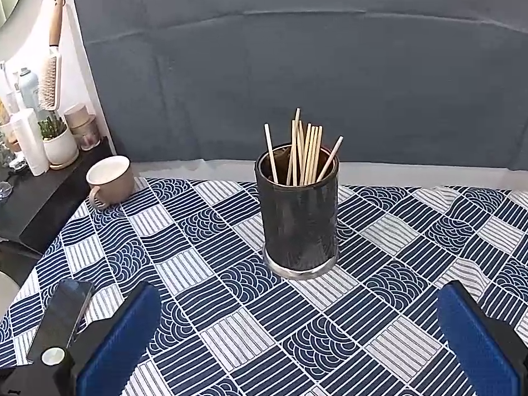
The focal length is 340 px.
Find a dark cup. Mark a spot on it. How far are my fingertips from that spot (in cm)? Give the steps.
Where the fingertips would meet: pixel (297, 277), depth ≈ 13.1 cm
Dark cup: pixel (297, 216), depth ≈ 42.0 cm
Forward = object depth - fingertip depth = 42.0 - 13.1 = 28.9 cm
Right of the fingertips ≈ 0.0 cm
Down from the fingertips ≈ 0.0 cm
Distance = √(forward² + right² + down²) = √(28.9² + 0.0² + 0.0²) = 28.9 cm
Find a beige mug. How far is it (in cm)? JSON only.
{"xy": [111, 178], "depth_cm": 59.6}
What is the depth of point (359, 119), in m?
0.641
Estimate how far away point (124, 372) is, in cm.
8.0
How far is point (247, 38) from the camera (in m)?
0.568
